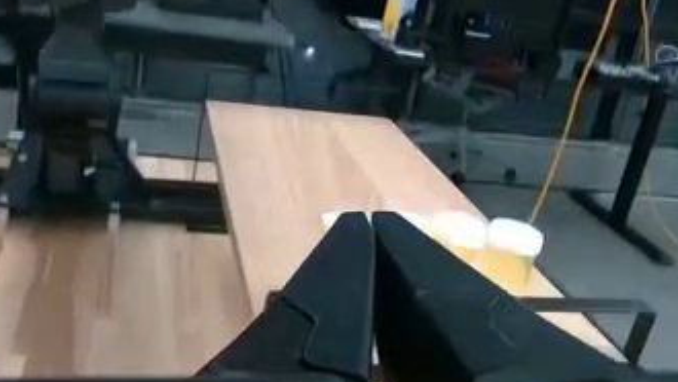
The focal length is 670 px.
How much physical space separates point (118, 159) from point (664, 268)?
274.2 centimetres

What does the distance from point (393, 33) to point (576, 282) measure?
1.18m

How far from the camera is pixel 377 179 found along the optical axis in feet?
1.75

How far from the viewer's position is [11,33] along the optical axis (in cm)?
97.7

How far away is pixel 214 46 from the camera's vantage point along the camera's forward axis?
3.322ft

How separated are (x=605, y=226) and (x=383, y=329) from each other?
132.62 inches

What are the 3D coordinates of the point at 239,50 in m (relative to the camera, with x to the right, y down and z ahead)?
(-0.157, -0.222, 1.026)

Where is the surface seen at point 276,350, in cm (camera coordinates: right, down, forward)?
(-0.6, 1.5, 6.4)

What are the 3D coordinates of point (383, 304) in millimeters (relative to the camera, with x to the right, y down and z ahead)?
(6, 15, 90)

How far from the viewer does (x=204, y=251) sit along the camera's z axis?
0.67 m

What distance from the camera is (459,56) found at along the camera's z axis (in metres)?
2.35

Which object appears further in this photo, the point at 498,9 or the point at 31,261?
the point at 498,9

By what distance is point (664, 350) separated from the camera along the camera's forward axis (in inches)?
90.54

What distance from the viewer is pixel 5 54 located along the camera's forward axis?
95.7cm

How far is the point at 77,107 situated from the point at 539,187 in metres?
3.23

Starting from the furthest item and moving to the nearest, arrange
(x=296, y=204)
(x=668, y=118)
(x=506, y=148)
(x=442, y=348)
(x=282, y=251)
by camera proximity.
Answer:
1. (x=668, y=118)
2. (x=506, y=148)
3. (x=296, y=204)
4. (x=282, y=251)
5. (x=442, y=348)

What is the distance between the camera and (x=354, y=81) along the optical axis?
3740 mm

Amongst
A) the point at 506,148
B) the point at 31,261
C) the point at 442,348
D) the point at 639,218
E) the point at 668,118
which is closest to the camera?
the point at 442,348

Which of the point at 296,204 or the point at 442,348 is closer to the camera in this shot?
the point at 442,348

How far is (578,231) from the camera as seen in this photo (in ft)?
10.17

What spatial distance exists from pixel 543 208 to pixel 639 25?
152.7 cm

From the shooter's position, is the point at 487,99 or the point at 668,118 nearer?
the point at 487,99

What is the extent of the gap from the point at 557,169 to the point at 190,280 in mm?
3436
